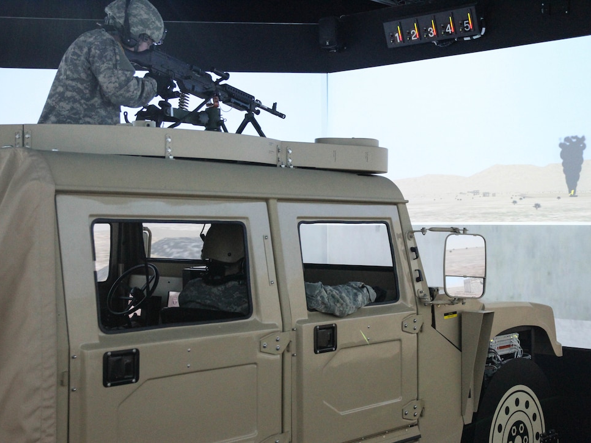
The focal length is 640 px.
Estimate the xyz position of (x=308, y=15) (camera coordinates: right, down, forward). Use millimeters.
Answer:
(169, -2595, 8101)

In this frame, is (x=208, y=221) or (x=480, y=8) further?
(x=480, y=8)

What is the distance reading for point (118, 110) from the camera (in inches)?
134

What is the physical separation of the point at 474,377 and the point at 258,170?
1.70 meters

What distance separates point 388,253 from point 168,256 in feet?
4.39

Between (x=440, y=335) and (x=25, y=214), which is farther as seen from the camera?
(x=440, y=335)

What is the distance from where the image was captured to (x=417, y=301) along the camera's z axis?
3.29 m

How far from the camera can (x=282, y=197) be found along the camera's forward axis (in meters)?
2.84

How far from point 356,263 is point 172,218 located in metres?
1.64

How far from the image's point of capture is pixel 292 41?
8.09 m

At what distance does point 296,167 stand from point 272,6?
5591 mm

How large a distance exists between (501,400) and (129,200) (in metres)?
2.46

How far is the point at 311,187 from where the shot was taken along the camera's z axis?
299 centimetres

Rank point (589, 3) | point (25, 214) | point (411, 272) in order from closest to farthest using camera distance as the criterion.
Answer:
point (25, 214) < point (411, 272) < point (589, 3)

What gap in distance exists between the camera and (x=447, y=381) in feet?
11.0

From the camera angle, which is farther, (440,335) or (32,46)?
(32,46)

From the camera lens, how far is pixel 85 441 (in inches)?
83.5

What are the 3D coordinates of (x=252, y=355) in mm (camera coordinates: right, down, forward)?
(-170, 534, 2554)

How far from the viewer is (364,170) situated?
3.30 meters

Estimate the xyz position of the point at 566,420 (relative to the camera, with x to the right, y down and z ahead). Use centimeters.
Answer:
(225, 166, 533)

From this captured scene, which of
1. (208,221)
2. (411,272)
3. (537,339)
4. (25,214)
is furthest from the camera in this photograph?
(537,339)

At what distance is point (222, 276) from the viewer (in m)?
2.86

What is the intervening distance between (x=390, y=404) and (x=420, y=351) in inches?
12.6
